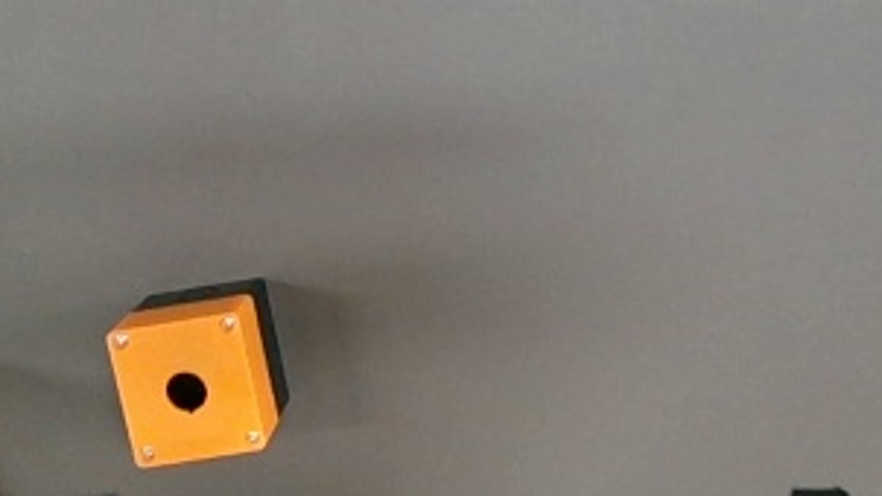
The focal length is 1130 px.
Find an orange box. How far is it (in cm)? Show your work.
Pixel: (197, 369)
Edges: (182, 293), (214, 456)
Size in the image = sqrt((214 - 182)^2 + (456 - 293)^2) = 166 px
Real size ≈ 9.0 cm
Depth = focal length * real size / size in the image = 1130 * 9.0 / 166 = 61.3 cm
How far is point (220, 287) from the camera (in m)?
0.65
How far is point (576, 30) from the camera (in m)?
0.63
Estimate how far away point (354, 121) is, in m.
0.64
